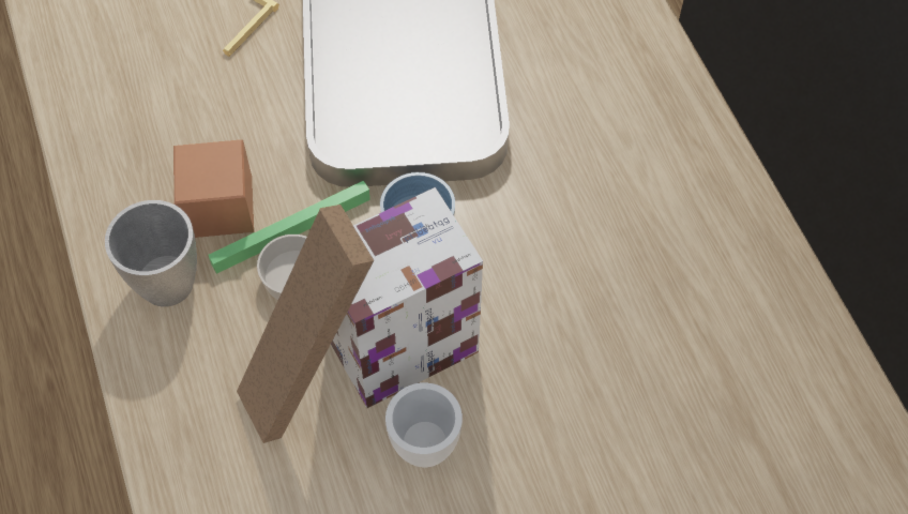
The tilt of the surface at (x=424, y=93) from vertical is 90 degrees.
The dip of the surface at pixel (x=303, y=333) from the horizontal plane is 65 degrees.
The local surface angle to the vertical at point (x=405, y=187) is 3 degrees.
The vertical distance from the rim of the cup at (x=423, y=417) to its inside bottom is 40 mm.
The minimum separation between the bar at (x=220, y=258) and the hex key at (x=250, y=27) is 163 mm.
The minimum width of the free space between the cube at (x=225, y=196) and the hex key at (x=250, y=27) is 114 mm.
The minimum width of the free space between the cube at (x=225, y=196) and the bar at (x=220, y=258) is 8 mm.
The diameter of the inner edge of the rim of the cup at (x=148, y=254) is 53 mm.
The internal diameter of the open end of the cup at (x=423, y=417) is 40 mm.
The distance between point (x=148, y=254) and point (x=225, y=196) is 72 mm.
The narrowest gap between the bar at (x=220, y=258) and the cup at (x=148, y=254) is 11 mm.
